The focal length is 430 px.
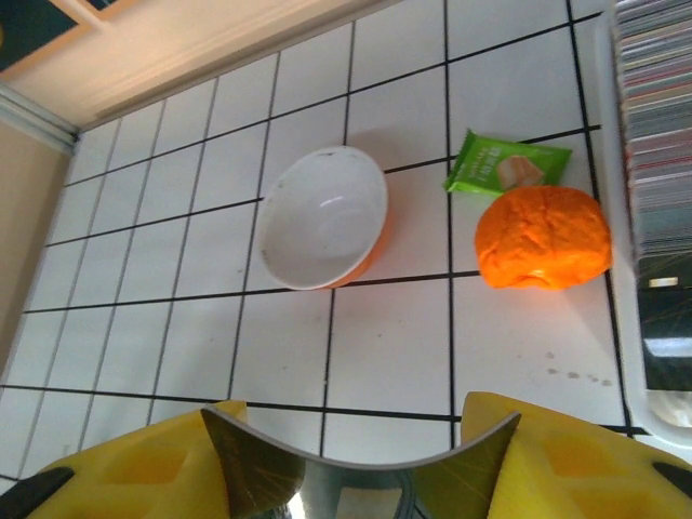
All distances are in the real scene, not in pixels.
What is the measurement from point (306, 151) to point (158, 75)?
33.0 centimetres

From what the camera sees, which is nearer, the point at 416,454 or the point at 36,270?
the point at 416,454

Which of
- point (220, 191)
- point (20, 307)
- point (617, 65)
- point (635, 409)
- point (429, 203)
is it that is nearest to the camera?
point (635, 409)

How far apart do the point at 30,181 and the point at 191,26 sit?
402 mm

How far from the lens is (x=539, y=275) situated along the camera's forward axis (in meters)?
0.259

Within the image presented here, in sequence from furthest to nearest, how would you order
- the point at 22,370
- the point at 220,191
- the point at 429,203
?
1. the point at 22,370
2. the point at 220,191
3. the point at 429,203

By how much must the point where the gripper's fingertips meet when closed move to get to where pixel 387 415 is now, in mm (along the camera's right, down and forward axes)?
(28, 74, 211)

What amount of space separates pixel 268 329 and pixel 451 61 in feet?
0.951

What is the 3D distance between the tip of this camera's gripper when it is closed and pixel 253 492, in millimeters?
27

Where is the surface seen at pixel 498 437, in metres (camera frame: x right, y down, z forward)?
(0.025, 0.028, 0.070)

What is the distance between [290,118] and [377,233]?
0.738ft

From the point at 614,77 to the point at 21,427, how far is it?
0.687 meters

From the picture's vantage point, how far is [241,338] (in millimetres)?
391

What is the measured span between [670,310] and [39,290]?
0.709 m

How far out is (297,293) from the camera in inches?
14.86

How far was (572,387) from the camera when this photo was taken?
0.838ft

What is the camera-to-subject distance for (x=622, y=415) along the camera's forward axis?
240 millimetres

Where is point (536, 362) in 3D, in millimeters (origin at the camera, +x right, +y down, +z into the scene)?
(121, 63, 269)

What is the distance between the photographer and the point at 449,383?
291mm

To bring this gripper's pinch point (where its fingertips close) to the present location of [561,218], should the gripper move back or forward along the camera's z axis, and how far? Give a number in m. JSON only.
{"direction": "forward", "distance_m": 0.138}

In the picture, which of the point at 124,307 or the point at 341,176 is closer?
the point at 341,176

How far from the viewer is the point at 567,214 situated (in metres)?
0.231

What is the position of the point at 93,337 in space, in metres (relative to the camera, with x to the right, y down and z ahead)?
(-0.298, 0.087, 0.500)

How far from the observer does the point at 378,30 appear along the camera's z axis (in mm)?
435

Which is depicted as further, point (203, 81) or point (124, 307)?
point (203, 81)

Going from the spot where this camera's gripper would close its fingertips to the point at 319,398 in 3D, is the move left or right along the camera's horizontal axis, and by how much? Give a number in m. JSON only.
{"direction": "left", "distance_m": 0.023}

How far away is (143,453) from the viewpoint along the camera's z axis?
0.232 ft
